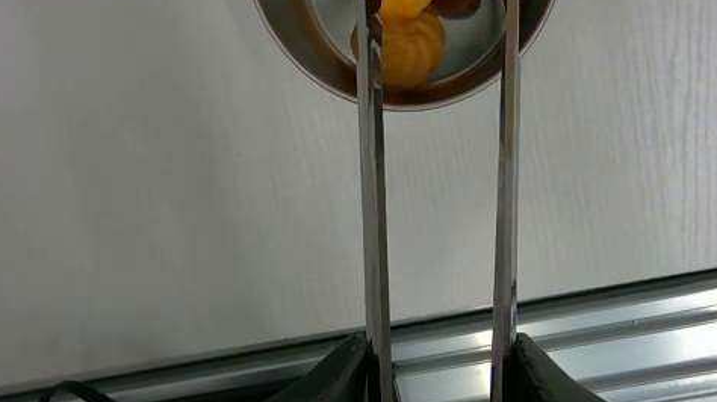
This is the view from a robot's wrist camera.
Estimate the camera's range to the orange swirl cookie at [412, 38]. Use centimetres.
25.6 cm
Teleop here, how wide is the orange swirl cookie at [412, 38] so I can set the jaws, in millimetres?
25 mm
